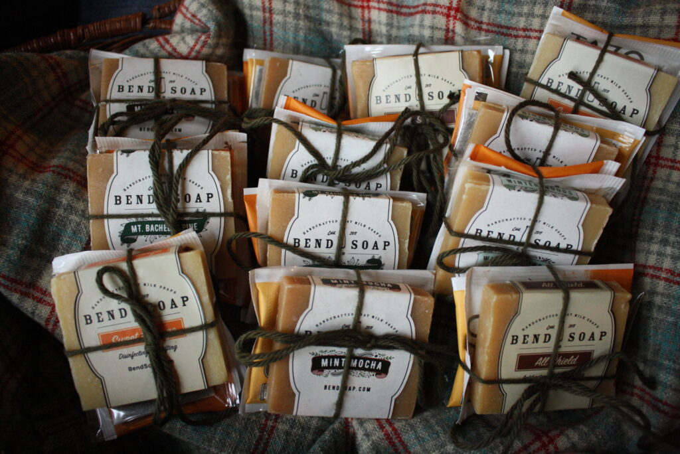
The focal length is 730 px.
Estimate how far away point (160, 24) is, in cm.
52.5
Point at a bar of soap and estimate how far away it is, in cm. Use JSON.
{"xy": [477, 204], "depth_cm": 39.1}
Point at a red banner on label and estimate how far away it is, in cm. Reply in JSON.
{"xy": [559, 360], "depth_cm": 38.3}
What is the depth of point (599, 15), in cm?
45.3
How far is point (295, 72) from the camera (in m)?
0.468
